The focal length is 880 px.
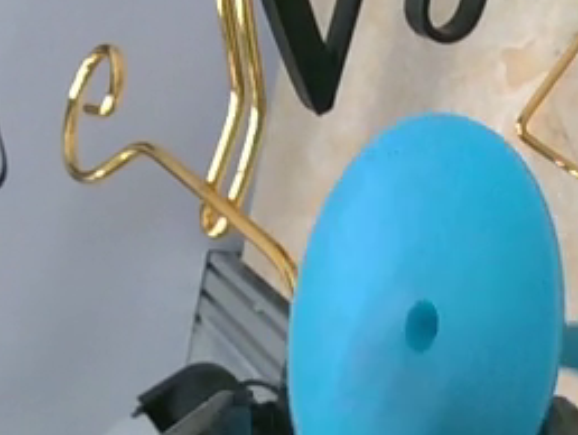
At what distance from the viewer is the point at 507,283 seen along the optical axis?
126 mm

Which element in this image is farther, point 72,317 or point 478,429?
point 72,317

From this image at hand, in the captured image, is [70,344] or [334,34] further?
[70,344]

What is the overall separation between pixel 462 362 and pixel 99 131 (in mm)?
745

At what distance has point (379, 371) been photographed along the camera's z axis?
14.9 centimetres

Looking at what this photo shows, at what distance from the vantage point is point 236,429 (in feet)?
0.47

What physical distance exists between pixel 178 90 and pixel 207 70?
3.4 cm

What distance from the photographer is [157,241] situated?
90.2 cm

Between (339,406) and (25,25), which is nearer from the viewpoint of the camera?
(339,406)

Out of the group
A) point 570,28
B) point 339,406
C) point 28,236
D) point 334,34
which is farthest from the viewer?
point 28,236

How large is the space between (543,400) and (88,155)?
76.5 centimetres

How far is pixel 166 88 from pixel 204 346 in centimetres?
26.1

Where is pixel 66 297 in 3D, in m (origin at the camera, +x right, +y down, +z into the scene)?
(-0.211, 0.078, 0.878)

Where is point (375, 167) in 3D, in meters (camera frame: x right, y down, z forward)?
(0.016, -0.009, 0.159)

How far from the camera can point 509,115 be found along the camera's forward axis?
0.54 metres

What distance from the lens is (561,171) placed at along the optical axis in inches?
19.47

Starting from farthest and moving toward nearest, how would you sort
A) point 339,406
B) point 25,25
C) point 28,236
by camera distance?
point 28,236
point 25,25
point 339,406

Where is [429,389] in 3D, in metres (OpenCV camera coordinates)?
(0.022, 0.027, 0.138)

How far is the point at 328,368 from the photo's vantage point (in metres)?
0.16

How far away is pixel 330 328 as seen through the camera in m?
0.16

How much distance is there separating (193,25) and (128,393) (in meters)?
0.38

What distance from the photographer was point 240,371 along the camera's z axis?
0.84m

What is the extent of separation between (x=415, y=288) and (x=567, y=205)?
0.37 metres
